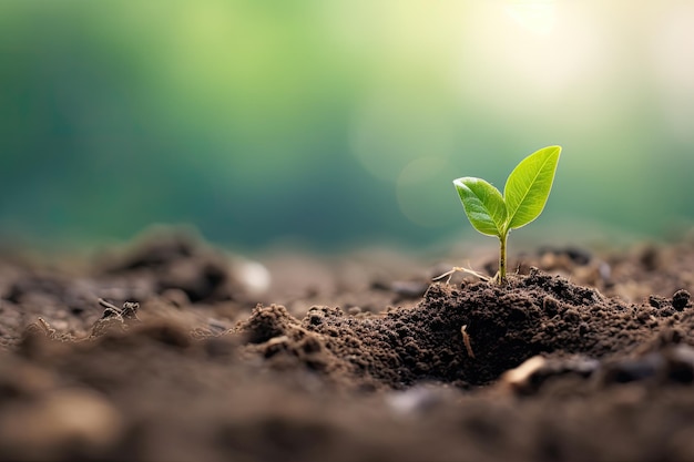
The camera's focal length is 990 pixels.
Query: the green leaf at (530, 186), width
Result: 15 mm
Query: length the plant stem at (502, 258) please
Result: 19 mm
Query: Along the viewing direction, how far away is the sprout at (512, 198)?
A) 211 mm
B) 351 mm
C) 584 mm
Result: B) 351 mm
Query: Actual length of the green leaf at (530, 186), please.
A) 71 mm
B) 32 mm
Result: B) 32 mm
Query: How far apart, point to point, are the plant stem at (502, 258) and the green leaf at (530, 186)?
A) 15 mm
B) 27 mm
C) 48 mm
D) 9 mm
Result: B) 27 mm
